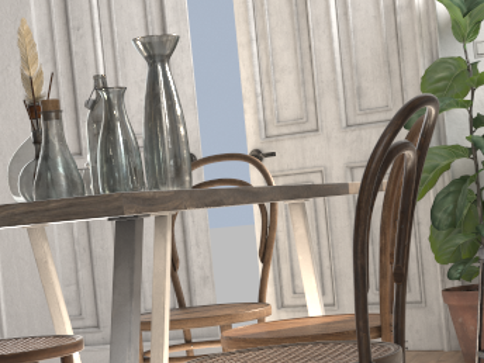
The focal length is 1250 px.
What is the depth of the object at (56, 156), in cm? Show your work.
Endpoints: (49, 99), (60, 199)
Real size ≈ 19.8 cm
Size in the image = √((60 − 49)² + (199 − 99)²) = 101 px
Depth = focal length × real size ÷ size in the image = 1250 × 19.8 ÷ 101 = 245.0 cm
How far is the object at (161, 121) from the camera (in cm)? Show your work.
Endpoints: (156, 34), (169, 189)
Real size ≈ 36.8 cm
Size in the image = √((169 − 156)² + (189 − 34)²) = 156 px
Depth = focal length × real size ÷ size in the image = 1250 × 36.8 ÷ 156 = 294.9 cm
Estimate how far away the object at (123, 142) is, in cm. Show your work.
Endpoints: (104, 77), (108, 193)
Real size ≈ 25.7 cm
Size in the image = √((108 − 104)² + (193 − 77)²) = 116 px
Depth = focal length × real size ÷ size in the image = 1250 × 25.7 ÷ 116 = 276.9 cm
